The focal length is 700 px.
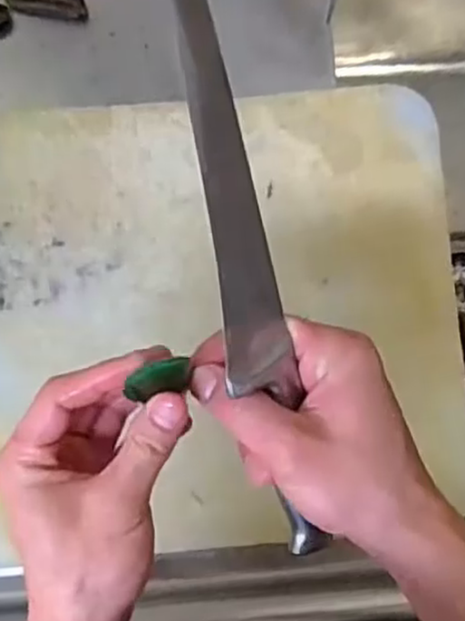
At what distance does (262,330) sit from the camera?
0.316 m

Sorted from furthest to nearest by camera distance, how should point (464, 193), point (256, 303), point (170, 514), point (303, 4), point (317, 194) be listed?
1. point (464, 193)
2. point (303, 4)
3. point (317, 194)
4. point (170, 514)
5. point (256, 303)

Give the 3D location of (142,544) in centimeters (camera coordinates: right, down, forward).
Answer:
(-4.2, 11.0, 32.4)

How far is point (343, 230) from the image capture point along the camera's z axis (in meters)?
0.555

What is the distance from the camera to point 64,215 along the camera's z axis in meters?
0.554

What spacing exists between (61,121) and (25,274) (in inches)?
4.92

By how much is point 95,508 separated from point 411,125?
397 mm

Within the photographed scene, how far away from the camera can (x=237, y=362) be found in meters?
0.308

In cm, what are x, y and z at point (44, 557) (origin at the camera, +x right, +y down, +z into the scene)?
(-8.6, 11.3, 31.5)

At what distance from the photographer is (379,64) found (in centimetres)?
99.7

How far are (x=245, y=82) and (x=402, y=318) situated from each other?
23.8 cm

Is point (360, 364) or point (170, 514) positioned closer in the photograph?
point (360, 364)

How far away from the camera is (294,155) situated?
56.4cm

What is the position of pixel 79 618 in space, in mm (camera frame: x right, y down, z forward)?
(-70, 140, 310)

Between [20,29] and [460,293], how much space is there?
618 mm

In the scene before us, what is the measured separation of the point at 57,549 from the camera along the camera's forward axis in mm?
315

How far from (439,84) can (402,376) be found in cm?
61.1

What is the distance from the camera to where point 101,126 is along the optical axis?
22.36 inches

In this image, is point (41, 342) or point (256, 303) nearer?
point (256, 303)

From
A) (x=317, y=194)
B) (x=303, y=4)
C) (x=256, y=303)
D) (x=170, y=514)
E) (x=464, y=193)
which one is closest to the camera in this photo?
(x=256, y=303)

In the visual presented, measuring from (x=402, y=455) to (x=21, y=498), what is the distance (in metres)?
0.178

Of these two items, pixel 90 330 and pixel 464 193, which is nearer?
pixel 90 330

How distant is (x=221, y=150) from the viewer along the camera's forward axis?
0.288m
